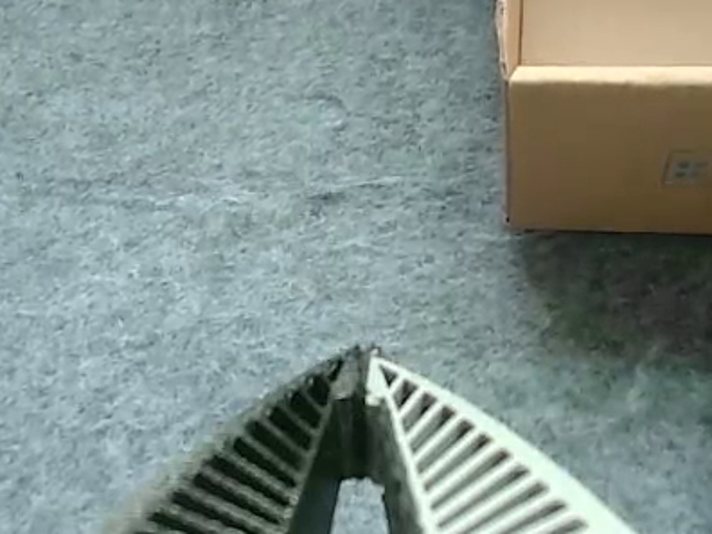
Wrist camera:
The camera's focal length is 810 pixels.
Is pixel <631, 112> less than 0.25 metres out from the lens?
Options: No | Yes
Yes
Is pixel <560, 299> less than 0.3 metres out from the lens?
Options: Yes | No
Yes
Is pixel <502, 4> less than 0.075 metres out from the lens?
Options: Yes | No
No
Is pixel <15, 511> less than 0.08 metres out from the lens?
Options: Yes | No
No
